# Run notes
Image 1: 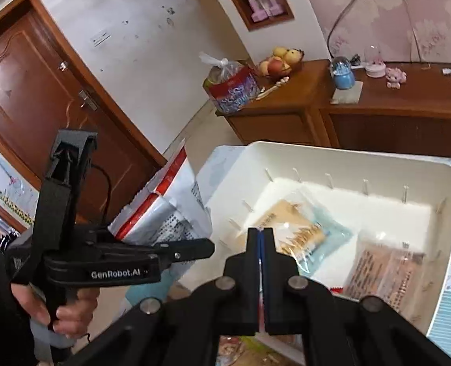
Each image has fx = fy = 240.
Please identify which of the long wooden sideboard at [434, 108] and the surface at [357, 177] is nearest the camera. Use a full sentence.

Of the long wooden sideboard at [434, 108] and the surface at [357, 177], the lower depth value goes to the surface at [357, 177].

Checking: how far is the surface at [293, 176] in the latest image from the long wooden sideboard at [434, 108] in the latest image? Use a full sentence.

A straight line from the surface at [293, 176] in the latest image to the long wooden sideboard at [434, 108] in the latest image would be 28.7 in long.

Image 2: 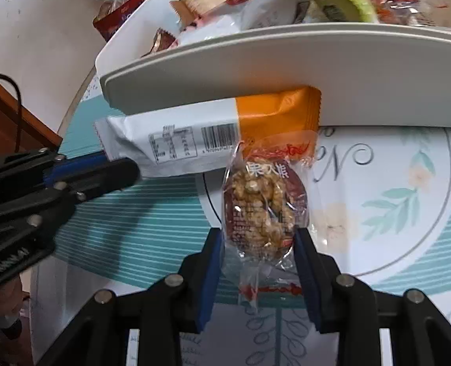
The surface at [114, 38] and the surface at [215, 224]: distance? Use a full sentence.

In the real scene, the surface at [114, 38] and the surface at [215, 224] are separated by 6.9 in, point to point.

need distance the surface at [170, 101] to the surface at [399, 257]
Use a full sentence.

distance from the surface at [170, 101] to the surface at [399, 257] is roughly 6.8 in

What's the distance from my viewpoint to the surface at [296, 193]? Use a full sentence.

The surface at [296, 193] lies at roughly 4.6 in from the camera.

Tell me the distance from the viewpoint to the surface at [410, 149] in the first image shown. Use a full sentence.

From the lens, the surface at [410, 149] in the first image shown is about 31.9 in away.

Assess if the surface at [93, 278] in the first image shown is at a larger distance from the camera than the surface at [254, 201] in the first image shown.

No

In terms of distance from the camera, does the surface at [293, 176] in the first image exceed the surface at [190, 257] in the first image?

Yes

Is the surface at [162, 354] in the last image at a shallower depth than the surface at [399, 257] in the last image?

Yes

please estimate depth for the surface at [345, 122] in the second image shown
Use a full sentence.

Along the camera's viewing axis, the surface at [345, 122] in the second image shown is 5.7 in out.

